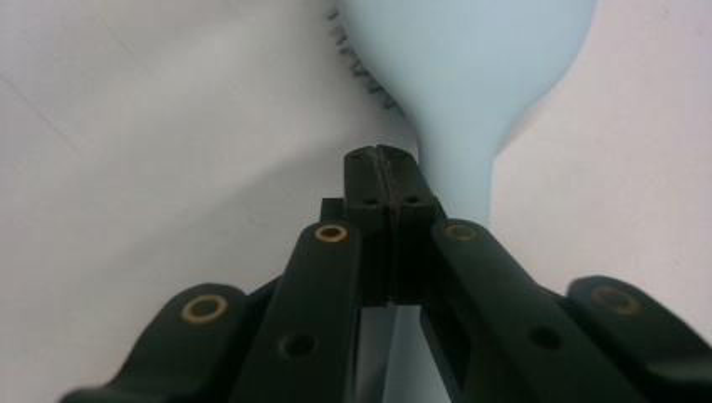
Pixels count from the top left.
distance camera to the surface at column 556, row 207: 133 millimeters.
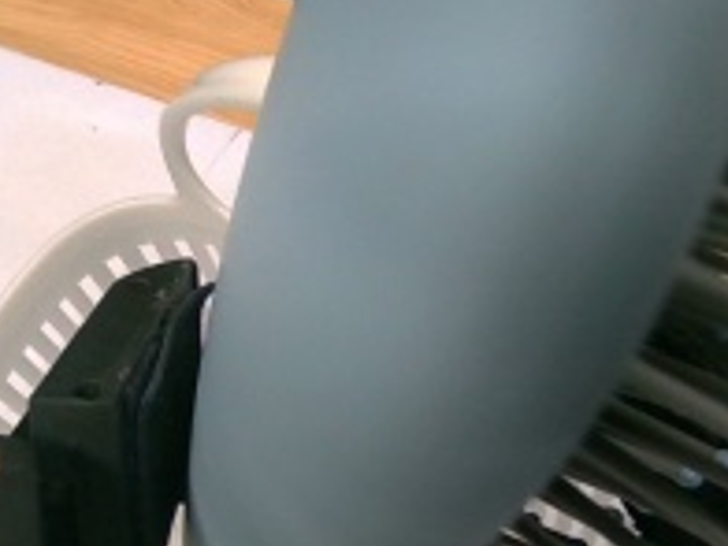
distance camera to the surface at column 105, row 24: 414 millimeters.
